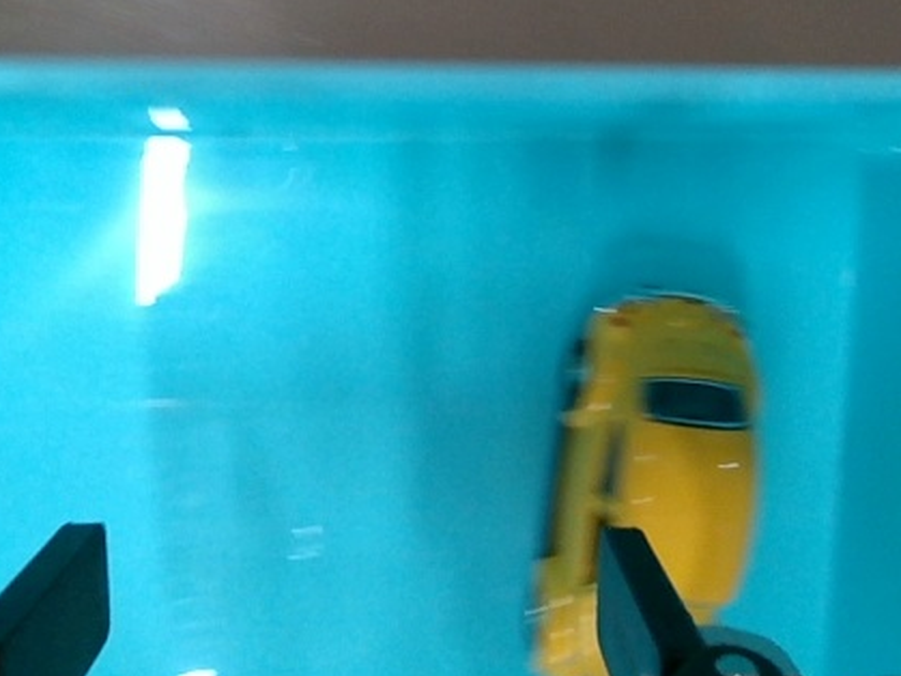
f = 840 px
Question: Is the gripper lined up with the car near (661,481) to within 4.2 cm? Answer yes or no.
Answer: No.

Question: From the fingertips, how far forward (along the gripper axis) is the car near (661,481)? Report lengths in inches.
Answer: 1.0

